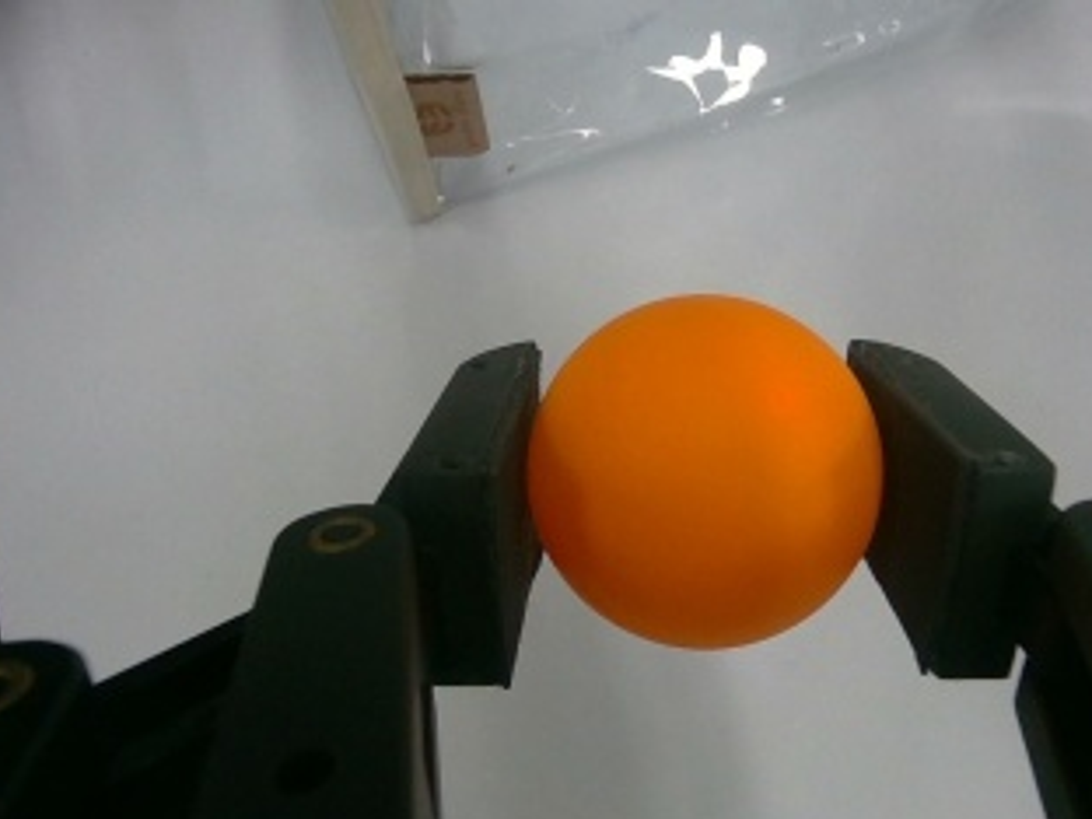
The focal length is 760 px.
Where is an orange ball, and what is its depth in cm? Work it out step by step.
Location: (705, 449)
Edges: (530, 470), (880, 470)
Size in the image = 880 - 530 = 350 px
Actual size ≈ 4.2 cm
Distance from the camera = focal length × actual size / size in the image = 760 × 4.2 / 350 = 9.1 cm
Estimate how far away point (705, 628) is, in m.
0.088
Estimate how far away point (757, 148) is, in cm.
24.1
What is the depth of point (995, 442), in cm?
7.8
